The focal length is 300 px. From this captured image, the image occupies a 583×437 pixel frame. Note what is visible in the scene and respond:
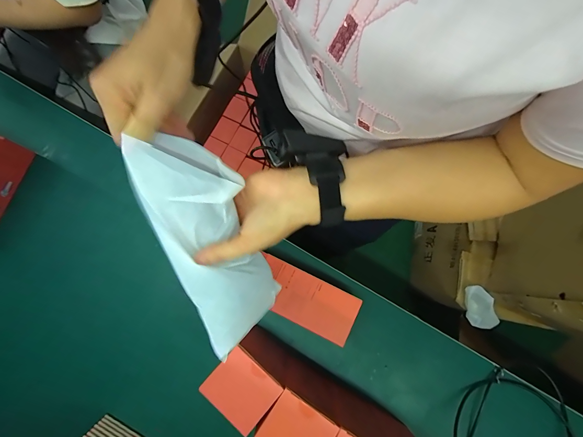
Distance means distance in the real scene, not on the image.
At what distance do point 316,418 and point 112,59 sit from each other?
44.5 centimetres

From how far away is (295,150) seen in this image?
304 millimetres

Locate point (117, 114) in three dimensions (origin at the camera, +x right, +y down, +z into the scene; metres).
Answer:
(-0.148, -0.088, 0.251)

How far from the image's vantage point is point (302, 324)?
1.619 ft

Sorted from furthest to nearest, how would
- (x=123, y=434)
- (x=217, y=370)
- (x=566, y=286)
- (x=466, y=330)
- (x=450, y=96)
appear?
1. (x=466, y=330)
2. (x=566, y=286)
3. (x=123, y=434)
4. (x=217, y=370)
5. (x=450, y=96)

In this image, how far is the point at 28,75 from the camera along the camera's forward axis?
81.6cm

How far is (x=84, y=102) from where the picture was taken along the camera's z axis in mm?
816

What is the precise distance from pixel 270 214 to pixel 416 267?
1.086 meters

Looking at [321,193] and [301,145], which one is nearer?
[321,193]

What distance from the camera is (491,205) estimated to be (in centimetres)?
27.3

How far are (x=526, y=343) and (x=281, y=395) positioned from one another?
135.3 cm

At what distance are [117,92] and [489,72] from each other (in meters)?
0.264

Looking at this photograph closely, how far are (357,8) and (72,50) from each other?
93.9cm

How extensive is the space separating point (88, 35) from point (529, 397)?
129.5 centimetres

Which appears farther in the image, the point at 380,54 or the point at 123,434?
the point at 123,434

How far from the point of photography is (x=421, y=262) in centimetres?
118.8

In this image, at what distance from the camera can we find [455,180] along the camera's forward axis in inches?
10.74

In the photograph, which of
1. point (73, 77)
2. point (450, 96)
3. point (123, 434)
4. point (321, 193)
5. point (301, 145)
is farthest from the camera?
point (73, 77)

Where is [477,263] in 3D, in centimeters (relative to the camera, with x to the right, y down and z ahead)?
(60.9, 14.8, 96.5)

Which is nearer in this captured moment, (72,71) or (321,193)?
(321,193)

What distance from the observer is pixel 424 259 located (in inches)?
45.95

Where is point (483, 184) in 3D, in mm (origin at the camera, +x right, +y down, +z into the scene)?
(175, -31, 268)

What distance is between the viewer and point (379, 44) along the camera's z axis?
175 mm
